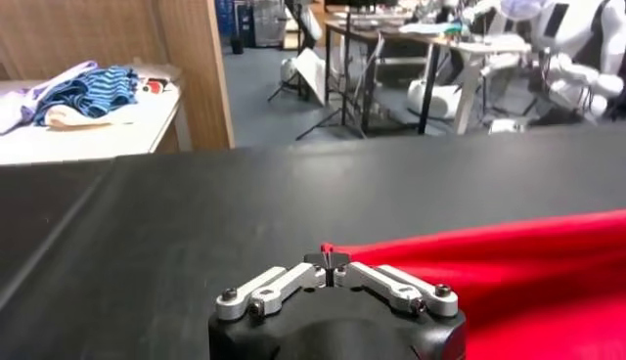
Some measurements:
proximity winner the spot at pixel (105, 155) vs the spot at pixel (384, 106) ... the spot at pixel (105, 155)
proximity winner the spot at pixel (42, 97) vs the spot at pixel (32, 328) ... the spot at pixel (32, 328)
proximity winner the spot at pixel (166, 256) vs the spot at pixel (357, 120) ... the spot at pixel (166, 256)
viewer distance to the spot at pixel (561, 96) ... 173.8 centimetres
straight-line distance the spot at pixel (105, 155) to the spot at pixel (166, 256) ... 31.6 centimetres
